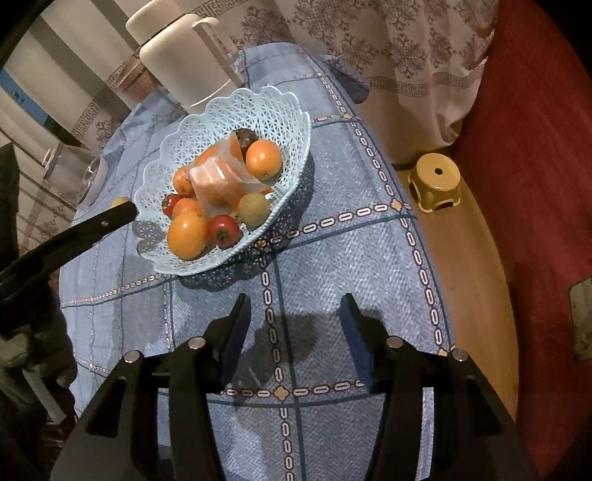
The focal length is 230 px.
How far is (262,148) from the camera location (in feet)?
0.653

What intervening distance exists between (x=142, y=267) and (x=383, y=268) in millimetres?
287

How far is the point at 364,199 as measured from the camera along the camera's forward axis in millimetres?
187

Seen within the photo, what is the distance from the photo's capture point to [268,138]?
9.17 inches

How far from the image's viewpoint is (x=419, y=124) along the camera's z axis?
0.645 m

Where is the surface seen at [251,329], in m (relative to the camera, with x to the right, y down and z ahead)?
(-0.035, 0.073, 0.179)

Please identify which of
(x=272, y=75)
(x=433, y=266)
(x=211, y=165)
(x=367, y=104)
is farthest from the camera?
(x=367, y=104)

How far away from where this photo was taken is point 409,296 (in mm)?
152

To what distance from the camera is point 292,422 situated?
137 mm

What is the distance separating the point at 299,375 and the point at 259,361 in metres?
0.035

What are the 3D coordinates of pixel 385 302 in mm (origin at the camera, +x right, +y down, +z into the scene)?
(68, 44, 156)

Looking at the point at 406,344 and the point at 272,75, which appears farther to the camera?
the point at 272,75

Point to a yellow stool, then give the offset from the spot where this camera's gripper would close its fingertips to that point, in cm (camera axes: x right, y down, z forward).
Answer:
(437, 183), offset (54.8, -26.2, 59.7)

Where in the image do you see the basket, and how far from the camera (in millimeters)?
(281, 111), 207 millimeters

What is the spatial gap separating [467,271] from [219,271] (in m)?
0.890

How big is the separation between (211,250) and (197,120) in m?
0.175

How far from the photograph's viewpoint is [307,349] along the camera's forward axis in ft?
0.522

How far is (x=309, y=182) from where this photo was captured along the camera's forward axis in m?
0.210

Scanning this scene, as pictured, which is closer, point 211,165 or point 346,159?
point 211,165
